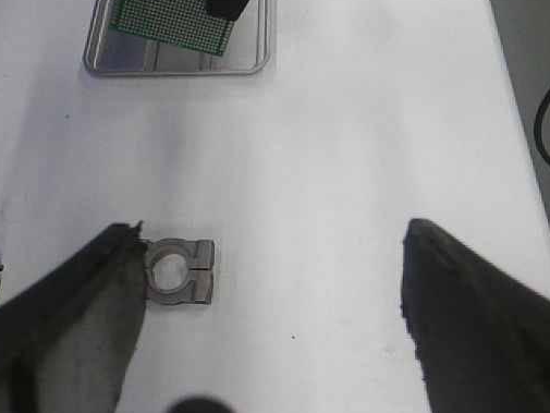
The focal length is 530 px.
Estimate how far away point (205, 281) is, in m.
0.327
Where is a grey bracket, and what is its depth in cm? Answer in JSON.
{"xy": [195, 289], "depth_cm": 32.6}
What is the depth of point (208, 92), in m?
0.410
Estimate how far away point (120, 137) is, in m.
0.394
